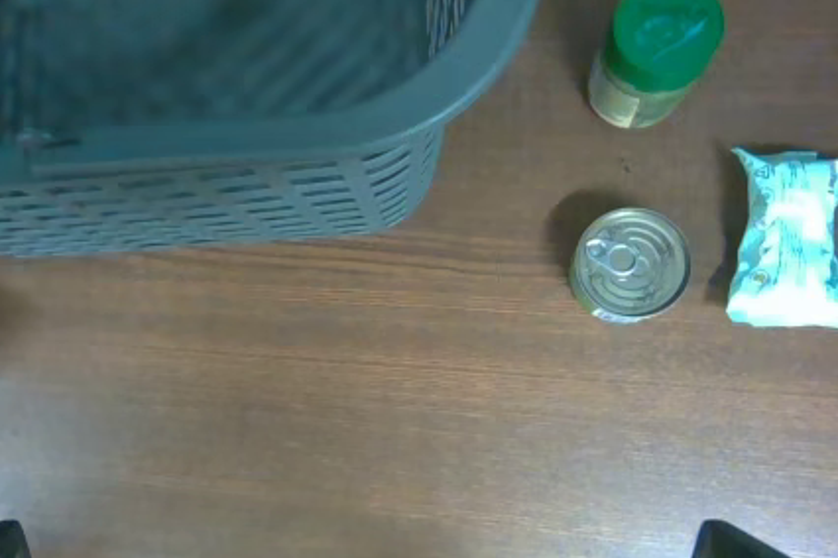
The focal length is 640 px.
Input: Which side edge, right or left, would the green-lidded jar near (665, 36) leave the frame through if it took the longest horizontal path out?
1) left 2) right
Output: 1) left
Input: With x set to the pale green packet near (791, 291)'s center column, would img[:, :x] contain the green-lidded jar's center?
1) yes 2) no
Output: 1) yes
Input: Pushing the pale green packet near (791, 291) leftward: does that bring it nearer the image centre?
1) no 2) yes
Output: 2) yes
